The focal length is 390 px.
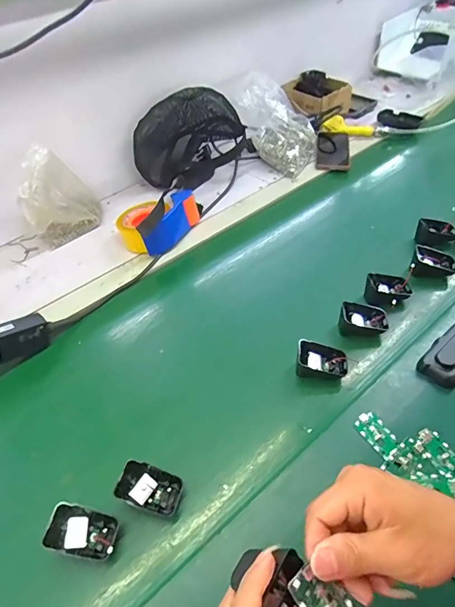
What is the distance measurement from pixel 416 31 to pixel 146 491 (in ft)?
4.828

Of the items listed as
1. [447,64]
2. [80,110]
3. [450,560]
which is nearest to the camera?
[450,560]

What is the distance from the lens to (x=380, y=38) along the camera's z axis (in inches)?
49.06

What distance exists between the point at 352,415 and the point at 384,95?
110.5cm

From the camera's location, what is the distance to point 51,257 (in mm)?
757

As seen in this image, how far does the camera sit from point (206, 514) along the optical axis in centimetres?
43.5

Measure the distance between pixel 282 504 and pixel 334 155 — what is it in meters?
0.865

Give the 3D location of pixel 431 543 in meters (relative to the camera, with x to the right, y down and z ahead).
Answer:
(0.127, 0.149, 0.244)

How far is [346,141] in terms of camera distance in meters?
1.003

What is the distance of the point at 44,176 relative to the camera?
70.6 cm

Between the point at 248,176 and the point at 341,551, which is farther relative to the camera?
the point at 248,176

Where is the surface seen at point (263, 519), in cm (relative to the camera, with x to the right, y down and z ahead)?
(3.9, 23.2, 42.2)

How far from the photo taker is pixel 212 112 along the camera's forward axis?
2.825ft

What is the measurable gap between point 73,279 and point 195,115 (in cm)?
46.2

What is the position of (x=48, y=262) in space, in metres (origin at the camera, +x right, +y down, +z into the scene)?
(-0.340, -0.077, 0.748)

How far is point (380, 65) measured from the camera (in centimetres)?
133.5

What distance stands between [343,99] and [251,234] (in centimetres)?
55.9

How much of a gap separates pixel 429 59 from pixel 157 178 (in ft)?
3.079

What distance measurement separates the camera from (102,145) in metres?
0.820

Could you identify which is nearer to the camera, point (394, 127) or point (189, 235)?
point (189, 235)

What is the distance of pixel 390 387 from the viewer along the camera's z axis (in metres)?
0.519

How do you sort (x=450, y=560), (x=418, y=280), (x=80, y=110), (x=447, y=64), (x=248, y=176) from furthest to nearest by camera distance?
(x=447, y=64) > (x=248, y=176) > (x=80, y=110) > (x=418, y=280) > (x=450, y=560)

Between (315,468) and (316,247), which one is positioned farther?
(316,247)
